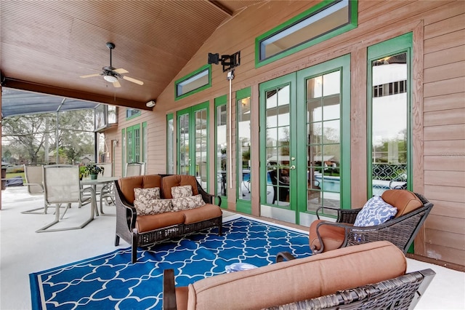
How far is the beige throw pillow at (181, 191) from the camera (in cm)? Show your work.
Edges: (171, 192), (192, 190)
Real span ≈ 32.7 cm
Span in the image = √((192 − 171)² + (192 − 190)²) = 21 px
Focal length ≈ 220 px
Distance from the camera = focal length × real span / span in the image = 220 × 32.7 / 21 = 342.6 cm
